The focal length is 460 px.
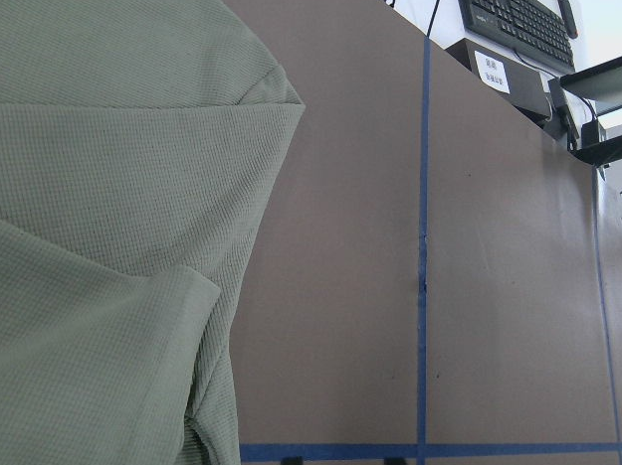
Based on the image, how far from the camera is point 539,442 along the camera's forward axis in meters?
0.466

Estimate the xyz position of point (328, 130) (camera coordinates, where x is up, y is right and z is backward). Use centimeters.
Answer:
(8.0, 1.4, -36.5)

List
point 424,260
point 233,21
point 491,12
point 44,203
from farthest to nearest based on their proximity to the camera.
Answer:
1. point 491,12
2. point 424,260
3. point 233,21
4. point 44,203

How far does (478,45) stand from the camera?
65.6cm

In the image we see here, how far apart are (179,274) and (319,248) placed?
4.35 inches

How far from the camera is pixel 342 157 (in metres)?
0.369

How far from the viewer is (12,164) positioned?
0.714 ft

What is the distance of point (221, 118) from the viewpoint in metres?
0.298

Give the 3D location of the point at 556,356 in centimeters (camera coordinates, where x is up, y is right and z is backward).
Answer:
(-14.2, 28.1, -52.7)

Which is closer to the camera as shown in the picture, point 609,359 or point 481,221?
point 481,221

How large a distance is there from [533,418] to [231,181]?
0.396 meters

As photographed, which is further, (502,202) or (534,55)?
(534,55)

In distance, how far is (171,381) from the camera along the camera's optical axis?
237 millimetres

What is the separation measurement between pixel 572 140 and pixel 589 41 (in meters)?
0.577

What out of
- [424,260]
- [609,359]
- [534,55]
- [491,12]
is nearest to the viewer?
[424,260]

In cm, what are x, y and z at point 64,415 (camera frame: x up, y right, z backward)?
(-8.2, -11.0, -20.5)

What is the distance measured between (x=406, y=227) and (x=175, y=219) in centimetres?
21.0

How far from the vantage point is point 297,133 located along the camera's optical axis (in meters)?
0.343

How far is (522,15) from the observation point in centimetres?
91.9

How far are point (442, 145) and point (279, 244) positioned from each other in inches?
9.45

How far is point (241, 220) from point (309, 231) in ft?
0.184

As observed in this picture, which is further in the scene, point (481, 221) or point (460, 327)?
point (481, 221)

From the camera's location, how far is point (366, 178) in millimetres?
382
